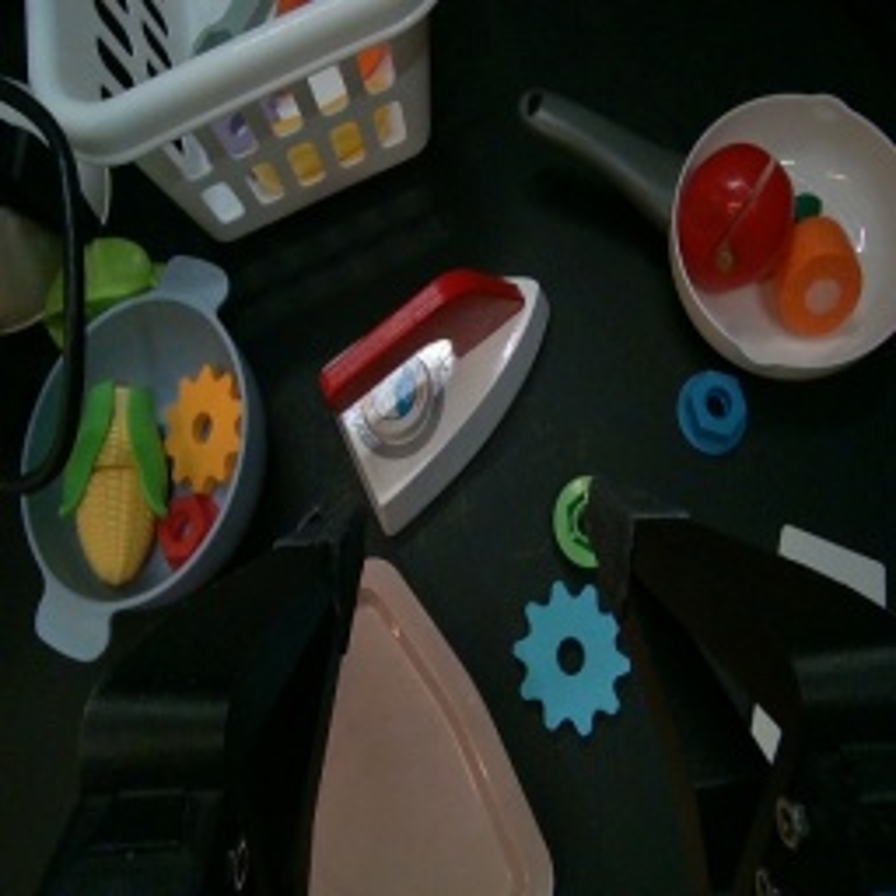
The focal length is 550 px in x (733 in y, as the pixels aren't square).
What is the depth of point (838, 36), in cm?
31.6
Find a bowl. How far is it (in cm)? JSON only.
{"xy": [155, 341], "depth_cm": 29.0}
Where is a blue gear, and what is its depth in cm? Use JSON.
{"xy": [565, 694], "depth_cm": 24.9}
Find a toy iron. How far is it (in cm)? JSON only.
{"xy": [425, 390], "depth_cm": 26.3}
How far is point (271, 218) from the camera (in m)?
0.321
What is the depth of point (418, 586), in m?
0.273
